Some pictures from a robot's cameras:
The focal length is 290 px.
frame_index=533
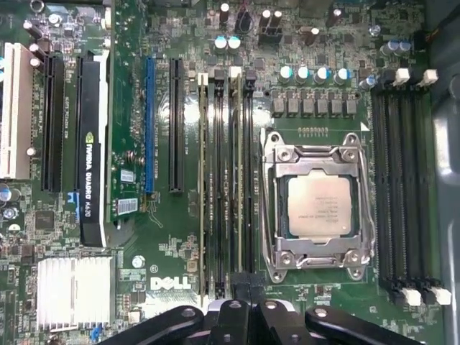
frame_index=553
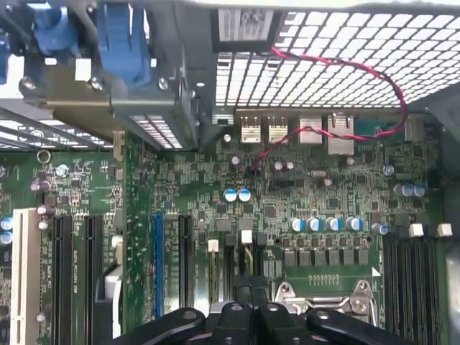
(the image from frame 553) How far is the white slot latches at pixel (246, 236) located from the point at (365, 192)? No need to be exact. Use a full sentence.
From the white slot latches at pixel (246, 236) to the point at (365, 192) it is 9cm.

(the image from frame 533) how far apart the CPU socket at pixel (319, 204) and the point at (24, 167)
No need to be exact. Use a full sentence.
The straight-line distance between the CPU socket at pixel (319, 204) and the point at (24, 167) is 19cm.

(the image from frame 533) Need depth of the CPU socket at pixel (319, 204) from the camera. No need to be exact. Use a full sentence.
Measured from the camera, the CPU socket at pixel (319, 204) is 19cm away.

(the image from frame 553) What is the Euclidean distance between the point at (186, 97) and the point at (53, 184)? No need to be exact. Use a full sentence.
Measured in 3D, the distance from the point at (186, 97) to the point at (53, 184) is 14cm.

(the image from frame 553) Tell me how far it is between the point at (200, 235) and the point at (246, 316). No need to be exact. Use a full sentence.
Going straight from the point at (200, 235) to the point at (246, 316) covers 9cm.

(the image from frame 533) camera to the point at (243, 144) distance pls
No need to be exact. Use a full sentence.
The point at (243, 144) is at a depth of 20cm.

